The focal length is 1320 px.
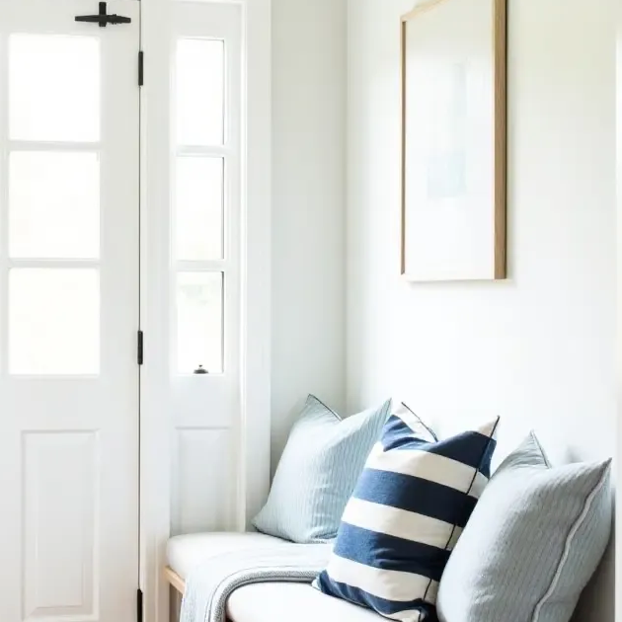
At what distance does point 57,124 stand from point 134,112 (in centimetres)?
23

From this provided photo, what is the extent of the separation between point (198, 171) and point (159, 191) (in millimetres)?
163

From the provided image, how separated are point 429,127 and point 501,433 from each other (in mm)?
845

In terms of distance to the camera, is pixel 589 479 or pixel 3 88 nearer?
pixel 589 479

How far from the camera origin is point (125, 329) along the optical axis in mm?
3936

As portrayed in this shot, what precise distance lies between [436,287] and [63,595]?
4.81ft

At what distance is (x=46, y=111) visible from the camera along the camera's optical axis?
3.90m

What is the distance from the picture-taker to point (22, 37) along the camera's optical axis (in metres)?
3.88

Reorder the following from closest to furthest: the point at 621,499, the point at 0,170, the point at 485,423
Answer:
the point at 621,499 → the point at 485,423 → the point at 0,170

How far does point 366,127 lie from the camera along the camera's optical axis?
13.0 feet

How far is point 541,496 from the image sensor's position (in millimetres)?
2595

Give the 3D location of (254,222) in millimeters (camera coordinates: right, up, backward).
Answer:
(-172, 267, -3999)

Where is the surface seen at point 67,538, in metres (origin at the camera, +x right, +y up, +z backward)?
(-0.72, -0.68, -3.90)

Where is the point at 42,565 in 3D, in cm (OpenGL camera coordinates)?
(-79, -75, -387)

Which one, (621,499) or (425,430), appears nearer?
(621,499)

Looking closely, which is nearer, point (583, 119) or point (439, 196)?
point (583, 119)

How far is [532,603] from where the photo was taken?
2608 millimetres

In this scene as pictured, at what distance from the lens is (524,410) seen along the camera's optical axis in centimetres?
300

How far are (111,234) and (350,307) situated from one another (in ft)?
2.52

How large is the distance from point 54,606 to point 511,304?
5.66ft

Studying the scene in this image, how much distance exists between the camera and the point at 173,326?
13.1ft

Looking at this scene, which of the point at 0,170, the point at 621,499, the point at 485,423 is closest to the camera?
the point at 621,499

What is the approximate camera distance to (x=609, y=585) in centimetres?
266
